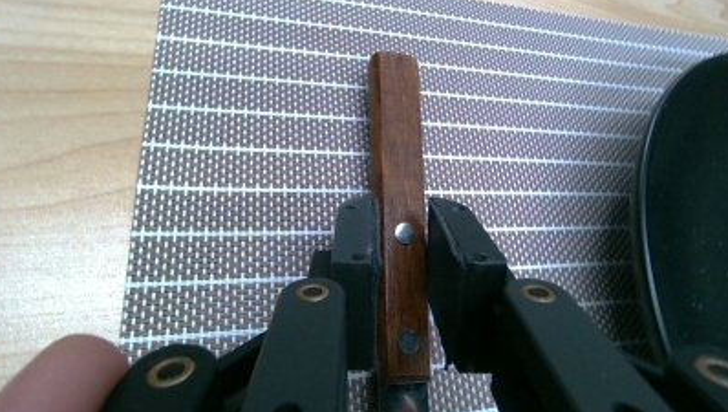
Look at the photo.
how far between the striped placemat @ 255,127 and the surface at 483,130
approximately 7.9 centimetres
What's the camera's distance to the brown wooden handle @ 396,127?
approximately 10.7 centimetres
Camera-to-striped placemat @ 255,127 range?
approximately 12.0 centimetres
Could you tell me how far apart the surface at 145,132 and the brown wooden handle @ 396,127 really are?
approximately 7.0 centimetres
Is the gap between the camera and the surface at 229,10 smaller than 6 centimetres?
no
